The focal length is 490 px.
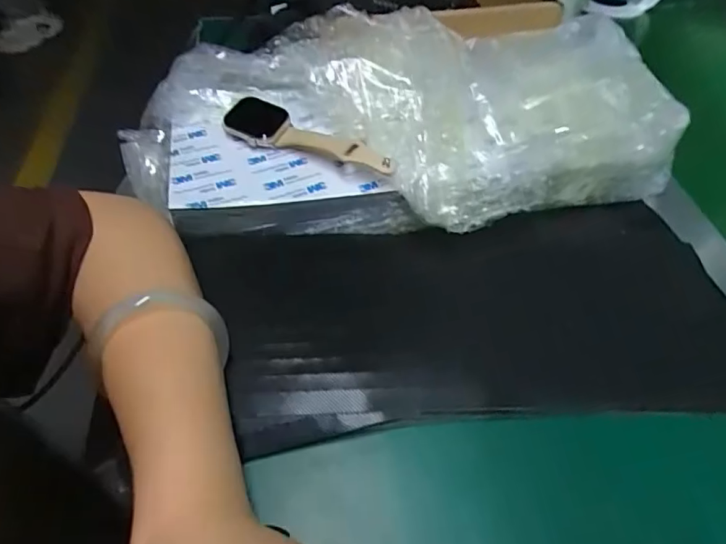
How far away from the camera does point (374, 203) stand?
1.057ft

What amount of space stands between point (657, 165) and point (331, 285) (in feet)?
0.813

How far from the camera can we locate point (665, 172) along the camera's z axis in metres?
0.357

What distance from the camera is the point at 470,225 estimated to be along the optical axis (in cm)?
29.9

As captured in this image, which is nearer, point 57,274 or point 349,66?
point 57,274

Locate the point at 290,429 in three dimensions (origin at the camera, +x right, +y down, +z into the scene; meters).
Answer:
(-0.037, 0.081, 0.251)

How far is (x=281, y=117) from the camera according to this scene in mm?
334

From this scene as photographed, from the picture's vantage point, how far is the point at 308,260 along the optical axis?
0.357 metres

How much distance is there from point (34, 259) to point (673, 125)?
382 millimetres

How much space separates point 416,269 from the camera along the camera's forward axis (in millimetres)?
382

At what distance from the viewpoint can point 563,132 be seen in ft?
1.028

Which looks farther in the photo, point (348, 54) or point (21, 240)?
point (348, 54)

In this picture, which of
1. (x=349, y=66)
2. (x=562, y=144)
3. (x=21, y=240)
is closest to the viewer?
(x=21, y=240)

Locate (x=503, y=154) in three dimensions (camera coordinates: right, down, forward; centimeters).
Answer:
(9.2, -7.7, 31.9)

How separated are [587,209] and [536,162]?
78mm

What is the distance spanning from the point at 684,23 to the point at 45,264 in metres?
1.162

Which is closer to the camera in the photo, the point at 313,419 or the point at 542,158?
the point at 313,419

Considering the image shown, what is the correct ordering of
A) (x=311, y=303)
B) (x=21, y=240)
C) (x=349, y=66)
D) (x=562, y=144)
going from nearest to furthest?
1. (x=21, y=240)
2. (x=562, y=144)
3. (x=349, y=66)
4. (x=311, y=303)

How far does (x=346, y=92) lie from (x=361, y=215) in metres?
0.088

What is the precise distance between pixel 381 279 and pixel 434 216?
0.096 m

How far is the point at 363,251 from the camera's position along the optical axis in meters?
0.356

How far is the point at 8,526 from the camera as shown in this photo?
0.289m

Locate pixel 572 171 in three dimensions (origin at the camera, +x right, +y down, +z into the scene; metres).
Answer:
(0.142, -0.068, 0.328)
